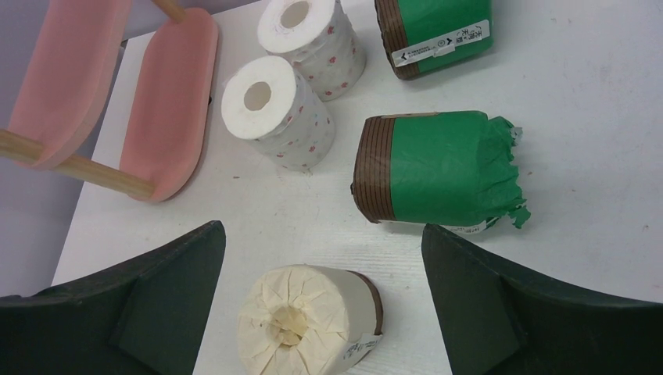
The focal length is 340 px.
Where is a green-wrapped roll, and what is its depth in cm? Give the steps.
Position in the image: (435, 173)
Edges: (354, 178), (517, 169)
Size in pixels = √((517 - 354)² + (178 - 169)²) = 163 px
True size ≈ 14.6 cm
Distance from the camera = focal length · true size / size in pixels = 340 · 14.6 / 163 = 30.5 cm
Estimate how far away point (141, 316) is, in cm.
8.2
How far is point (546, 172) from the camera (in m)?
0.356
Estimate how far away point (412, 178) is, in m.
0.310
